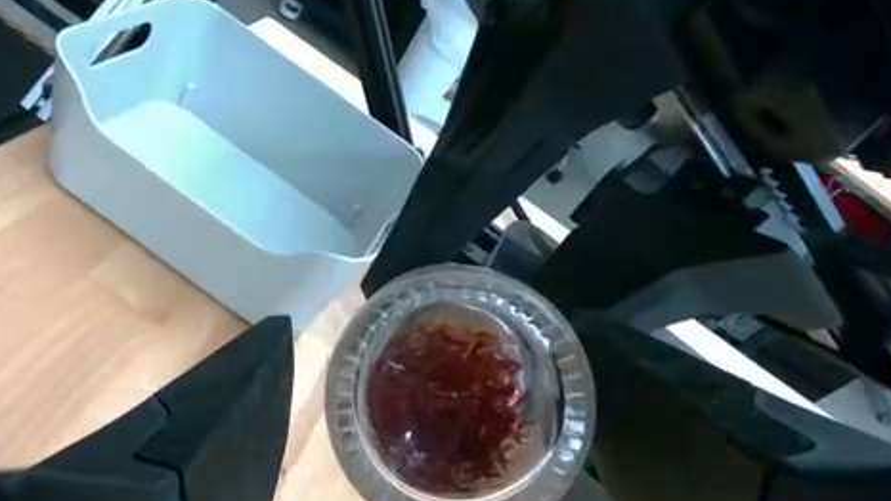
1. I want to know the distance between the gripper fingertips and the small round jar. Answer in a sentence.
The distance from the fingertips to the small round jar is 1.6 cm.
